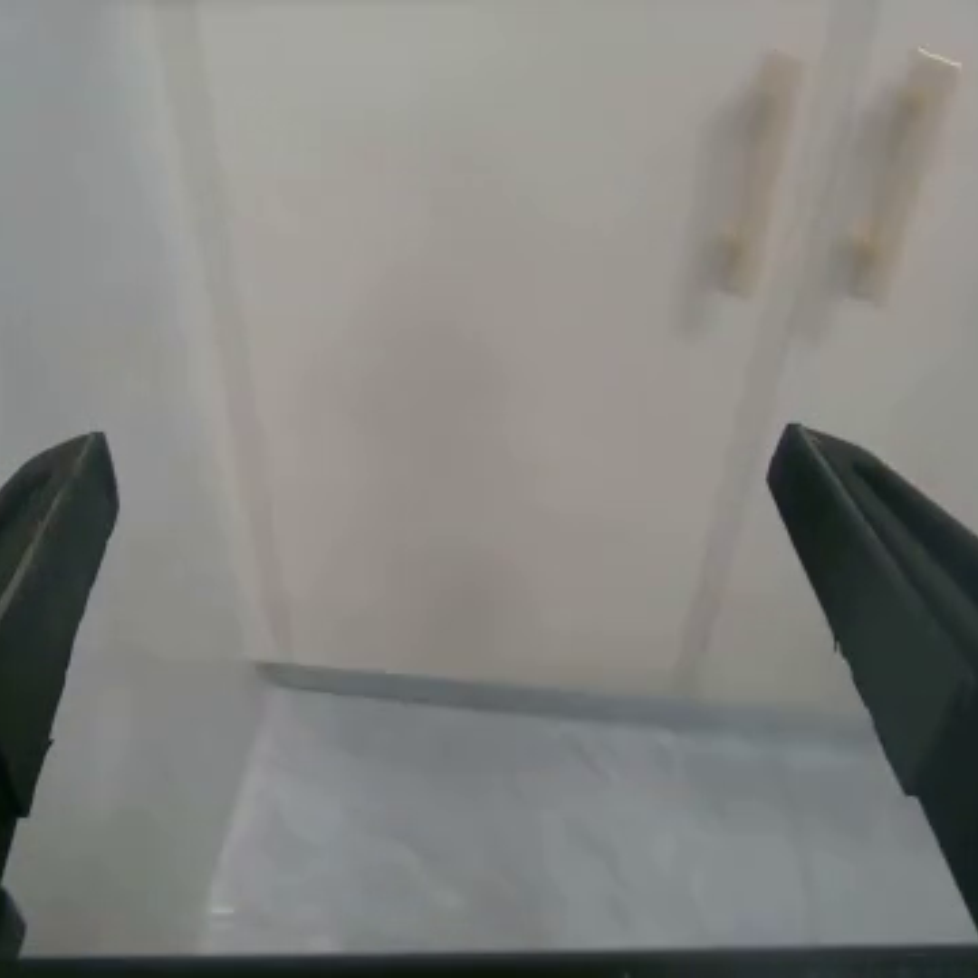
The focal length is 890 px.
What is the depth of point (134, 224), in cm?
59.5
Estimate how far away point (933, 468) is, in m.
0.705
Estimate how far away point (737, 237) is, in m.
0.604
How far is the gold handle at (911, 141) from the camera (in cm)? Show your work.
Actual span ≈ 15.2 cm
Edges: (861, 294), (939, 56)
Span in the image = √((939 - 861)² + (294 - 56)²) = 250 px
Depth = focal length × actual span / span in the image = 890 × 15.2 / 250 = 54.1 cm
